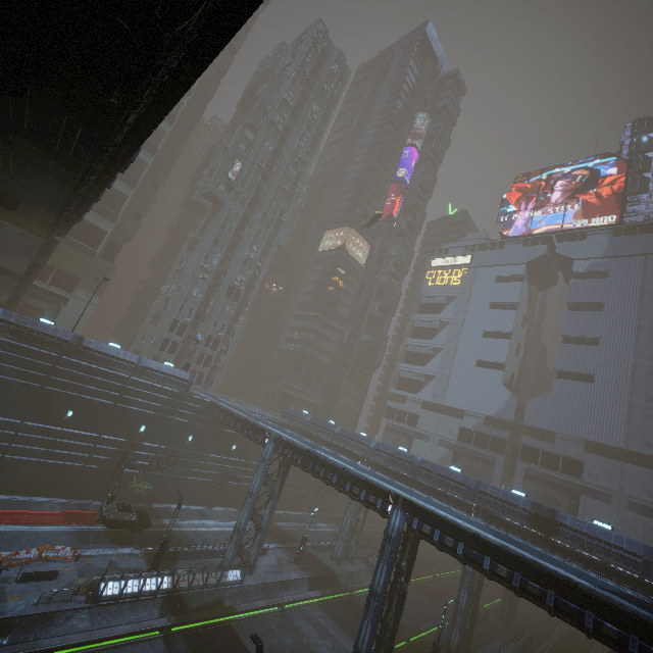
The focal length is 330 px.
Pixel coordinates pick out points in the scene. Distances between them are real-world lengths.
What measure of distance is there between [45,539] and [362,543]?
35485mm

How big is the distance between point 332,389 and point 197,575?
48.3 metres

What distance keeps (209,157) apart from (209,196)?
1493 cm

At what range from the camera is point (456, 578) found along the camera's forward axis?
49.8 meters

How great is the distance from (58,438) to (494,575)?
35.3m

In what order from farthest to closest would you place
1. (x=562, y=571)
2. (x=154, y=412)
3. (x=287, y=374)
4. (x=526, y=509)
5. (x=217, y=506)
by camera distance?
(x=287, y=374)
(x=217, y=506)
(x=154, y=412)
(x=526, y=509)
(x=562, y=571)

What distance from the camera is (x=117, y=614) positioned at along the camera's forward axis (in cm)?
2016

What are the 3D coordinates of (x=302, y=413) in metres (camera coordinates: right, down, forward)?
(-3.66, 13.30, 49.78)

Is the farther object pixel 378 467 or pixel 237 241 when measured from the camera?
pixel 237 241

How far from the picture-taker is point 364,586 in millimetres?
34969

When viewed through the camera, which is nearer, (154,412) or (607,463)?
(154,412)

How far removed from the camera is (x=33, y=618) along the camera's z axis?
17531 millimetres

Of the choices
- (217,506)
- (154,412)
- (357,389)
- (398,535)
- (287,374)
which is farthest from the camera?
(357,389)

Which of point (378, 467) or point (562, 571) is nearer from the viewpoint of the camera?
point (562, 571)

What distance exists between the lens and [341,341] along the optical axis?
75812mm

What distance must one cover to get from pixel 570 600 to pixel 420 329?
60720mm

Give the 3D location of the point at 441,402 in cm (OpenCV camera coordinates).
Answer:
(2202, 1458, 6262)

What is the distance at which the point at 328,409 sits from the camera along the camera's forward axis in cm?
7050

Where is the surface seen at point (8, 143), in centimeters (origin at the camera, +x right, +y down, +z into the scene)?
(-1163, -670, 1195)

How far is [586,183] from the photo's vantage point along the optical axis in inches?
2434

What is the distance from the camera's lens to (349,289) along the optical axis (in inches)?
3051

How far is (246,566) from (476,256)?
68.3m

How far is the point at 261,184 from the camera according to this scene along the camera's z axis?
60.1 meters
